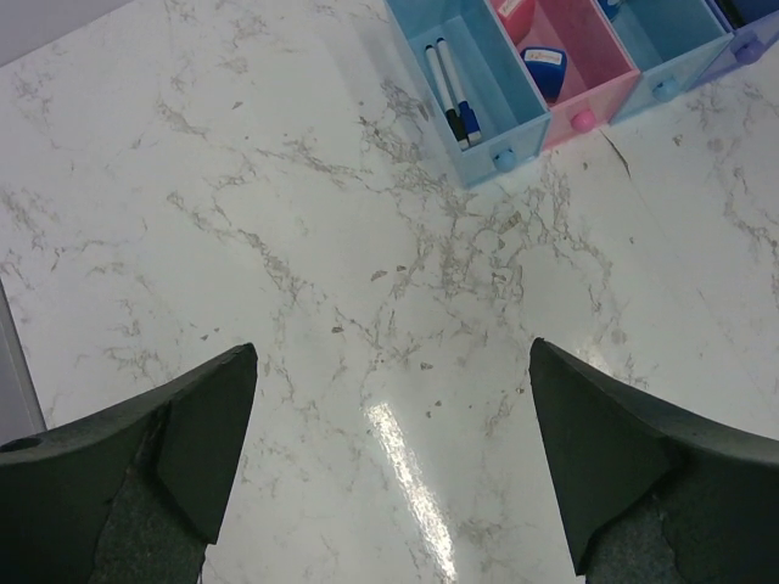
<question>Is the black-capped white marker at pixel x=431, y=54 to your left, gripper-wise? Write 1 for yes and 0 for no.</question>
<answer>0</answer>
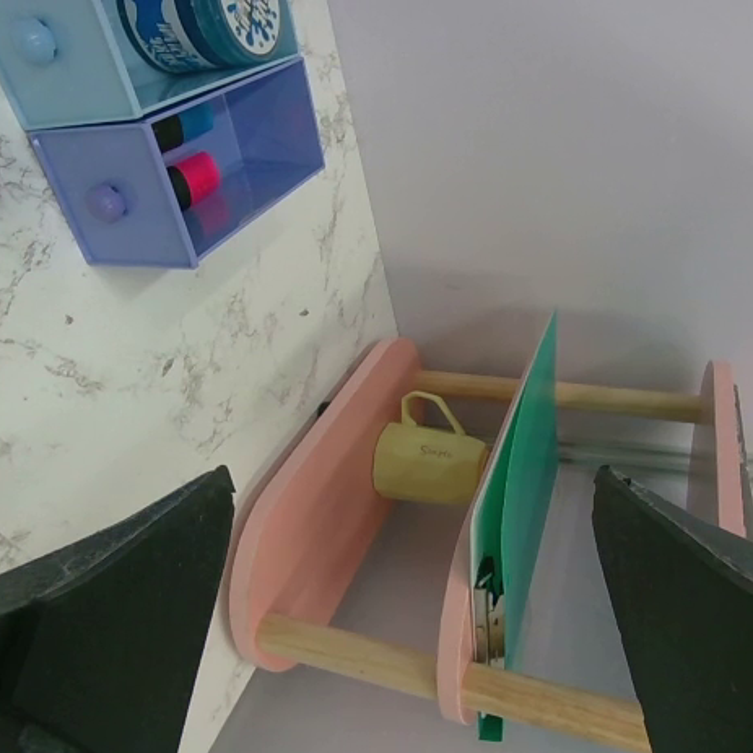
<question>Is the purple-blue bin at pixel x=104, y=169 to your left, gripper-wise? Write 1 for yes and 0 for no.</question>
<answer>1</answer>
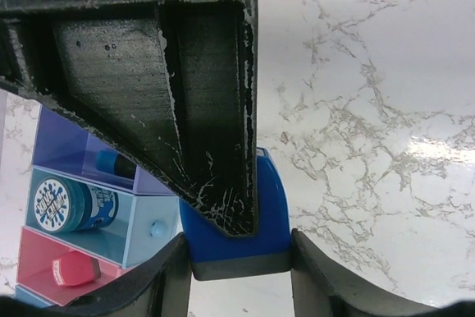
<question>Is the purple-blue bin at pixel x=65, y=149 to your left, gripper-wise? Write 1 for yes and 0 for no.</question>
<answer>1</answer>
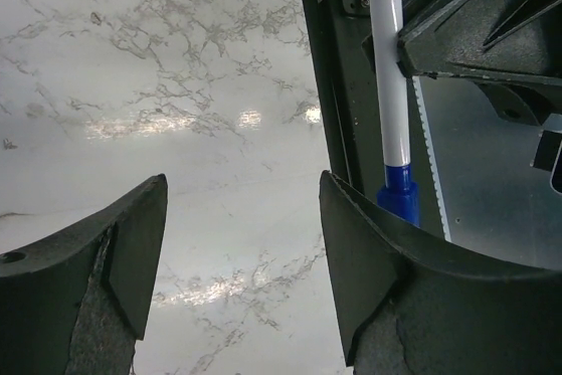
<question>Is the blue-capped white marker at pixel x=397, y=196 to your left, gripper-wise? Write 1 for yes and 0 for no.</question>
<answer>0</answer>
